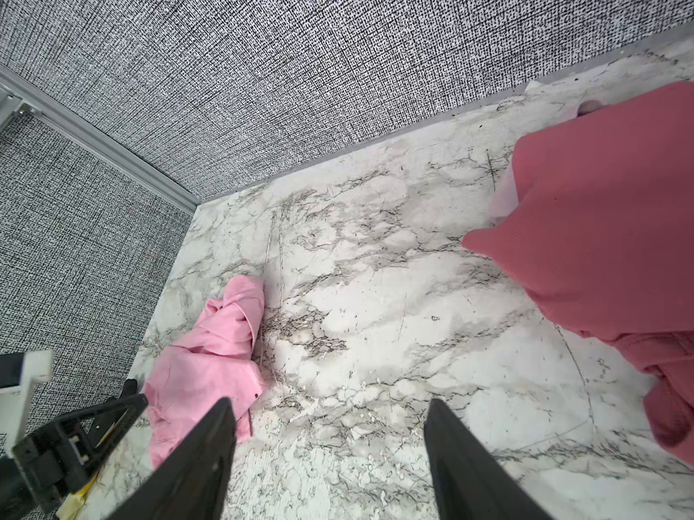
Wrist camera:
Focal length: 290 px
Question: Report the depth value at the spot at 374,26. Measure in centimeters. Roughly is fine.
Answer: approx. 38 centimeters

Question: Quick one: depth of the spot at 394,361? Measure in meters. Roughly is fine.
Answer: approx. 0.33 meters

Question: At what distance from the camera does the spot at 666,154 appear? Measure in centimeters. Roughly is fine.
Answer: approx. 18 centimeters

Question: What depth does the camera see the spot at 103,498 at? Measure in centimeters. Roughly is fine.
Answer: approx. 49 centimeters

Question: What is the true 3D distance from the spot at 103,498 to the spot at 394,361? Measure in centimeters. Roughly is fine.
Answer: approx. 57 centimeters

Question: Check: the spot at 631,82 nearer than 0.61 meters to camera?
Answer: yes

